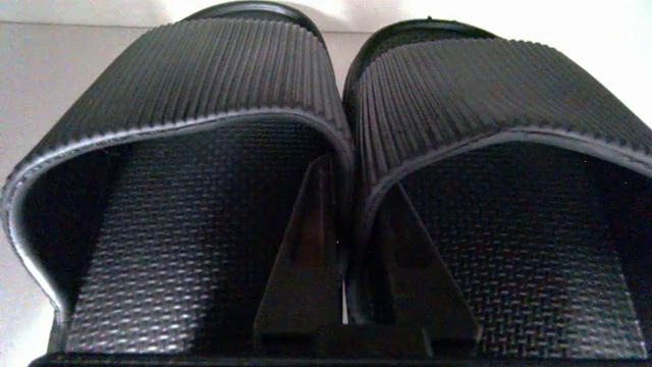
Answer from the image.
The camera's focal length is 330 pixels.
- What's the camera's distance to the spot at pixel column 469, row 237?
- Roughly 18.2 cm.
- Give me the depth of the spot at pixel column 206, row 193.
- Roughly 17.8 cm.
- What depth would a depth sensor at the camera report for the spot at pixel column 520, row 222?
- Roughly 18.5 cm.
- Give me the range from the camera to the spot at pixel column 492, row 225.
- Roughly 18.6 cm.
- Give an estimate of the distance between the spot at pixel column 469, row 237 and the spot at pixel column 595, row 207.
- Roughly 7.4 cm.
